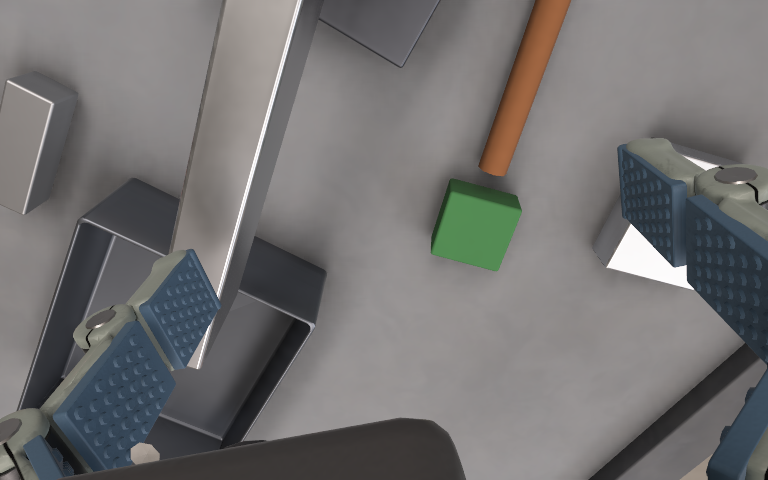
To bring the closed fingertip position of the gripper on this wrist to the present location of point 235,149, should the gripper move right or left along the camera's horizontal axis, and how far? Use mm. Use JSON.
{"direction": "left", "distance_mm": 58}

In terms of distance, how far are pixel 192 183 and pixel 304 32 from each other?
0.07 m

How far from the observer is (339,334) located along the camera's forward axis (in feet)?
1.44

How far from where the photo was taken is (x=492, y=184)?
1.224ft

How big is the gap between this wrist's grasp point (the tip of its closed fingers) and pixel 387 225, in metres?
0.22

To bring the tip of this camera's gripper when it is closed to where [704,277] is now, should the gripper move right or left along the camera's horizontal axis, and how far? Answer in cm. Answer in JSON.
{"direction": "right", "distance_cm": 6.7}

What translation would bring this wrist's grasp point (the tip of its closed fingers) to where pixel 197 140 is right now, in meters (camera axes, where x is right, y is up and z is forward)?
(-0.070, 0.032, 0.009)

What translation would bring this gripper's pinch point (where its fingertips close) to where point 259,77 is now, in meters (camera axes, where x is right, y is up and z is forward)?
(-0.046, 0.050, -0.001)

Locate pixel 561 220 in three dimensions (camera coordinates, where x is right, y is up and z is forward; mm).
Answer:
(130, 14, 385)

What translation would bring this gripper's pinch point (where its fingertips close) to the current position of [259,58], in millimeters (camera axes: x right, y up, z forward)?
(-46, 56, -4)

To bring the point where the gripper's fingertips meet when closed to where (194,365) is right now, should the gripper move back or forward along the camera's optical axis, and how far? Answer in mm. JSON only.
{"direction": "forward", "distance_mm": 57}

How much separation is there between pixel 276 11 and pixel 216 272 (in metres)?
0.10

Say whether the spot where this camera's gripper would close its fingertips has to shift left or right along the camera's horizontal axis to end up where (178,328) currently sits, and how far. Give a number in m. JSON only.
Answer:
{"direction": "left", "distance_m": 0.068}

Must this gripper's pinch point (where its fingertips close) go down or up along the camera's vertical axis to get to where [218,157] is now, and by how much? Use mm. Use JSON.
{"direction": "up", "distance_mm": 26}

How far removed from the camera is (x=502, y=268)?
405 mm

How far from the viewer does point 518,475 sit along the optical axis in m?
0.52

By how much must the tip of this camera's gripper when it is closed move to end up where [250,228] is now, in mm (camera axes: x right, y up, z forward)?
(-65, 2, 61)

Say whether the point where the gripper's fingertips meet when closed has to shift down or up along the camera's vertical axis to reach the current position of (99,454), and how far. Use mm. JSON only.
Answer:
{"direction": "down", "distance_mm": 51}

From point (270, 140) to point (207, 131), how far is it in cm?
2.5

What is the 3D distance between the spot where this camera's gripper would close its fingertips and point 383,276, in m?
0.24
